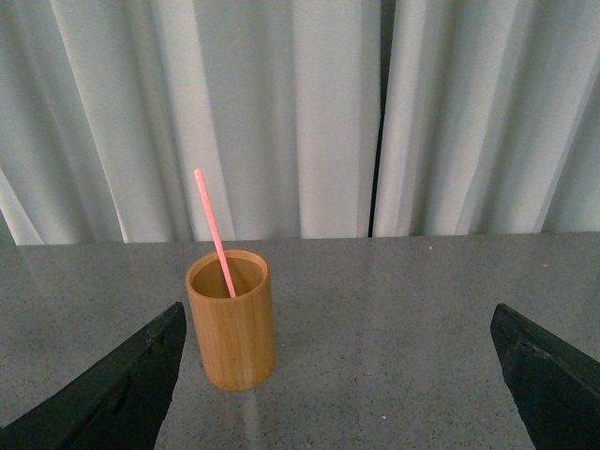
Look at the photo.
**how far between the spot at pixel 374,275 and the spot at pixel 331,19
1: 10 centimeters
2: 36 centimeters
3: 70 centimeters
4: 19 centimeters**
2

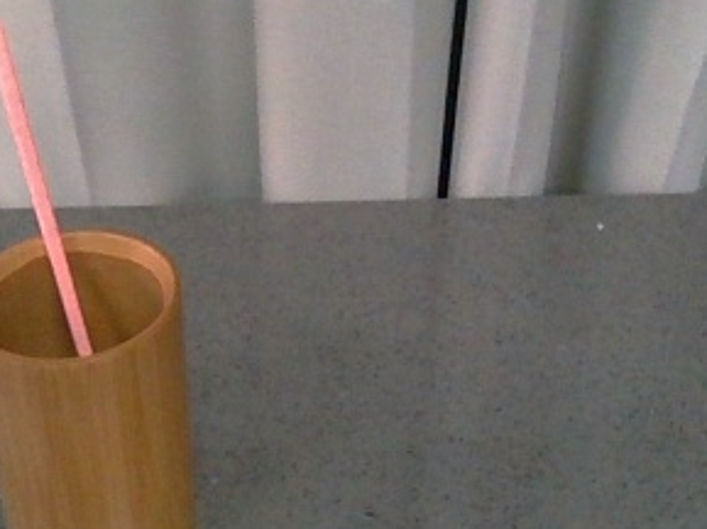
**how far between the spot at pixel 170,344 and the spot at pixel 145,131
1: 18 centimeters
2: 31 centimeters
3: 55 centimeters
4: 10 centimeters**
2

